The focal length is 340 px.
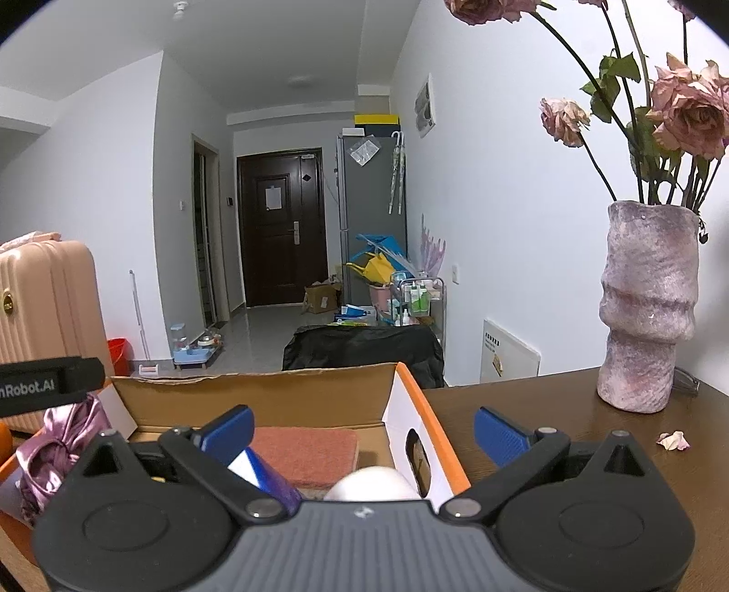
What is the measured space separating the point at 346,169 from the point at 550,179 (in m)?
2.137

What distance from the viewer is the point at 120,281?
218.3 centimetres

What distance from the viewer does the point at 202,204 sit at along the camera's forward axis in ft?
10.541

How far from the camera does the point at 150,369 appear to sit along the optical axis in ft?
7.763

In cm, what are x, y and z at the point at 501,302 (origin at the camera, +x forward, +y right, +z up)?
(116.9, 49.6, 9.6)

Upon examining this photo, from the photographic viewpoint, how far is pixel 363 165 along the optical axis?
2.576m

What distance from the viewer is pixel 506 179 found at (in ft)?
3.293

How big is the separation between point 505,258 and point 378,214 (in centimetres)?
179.0

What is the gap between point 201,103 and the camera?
2.693 m

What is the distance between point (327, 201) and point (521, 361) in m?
3.874

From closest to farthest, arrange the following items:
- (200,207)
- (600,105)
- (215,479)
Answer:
(215,479) → (600,105) → (200,207)

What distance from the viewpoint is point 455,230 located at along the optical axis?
1594 millimetres

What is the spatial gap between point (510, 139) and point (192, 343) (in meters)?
2.718

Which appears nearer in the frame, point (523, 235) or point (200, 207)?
point (523, 235)

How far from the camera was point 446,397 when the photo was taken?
397mm

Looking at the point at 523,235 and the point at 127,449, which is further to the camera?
the point at 523,235

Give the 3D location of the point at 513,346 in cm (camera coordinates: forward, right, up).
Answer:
(106.2, 49.3, -5.8)
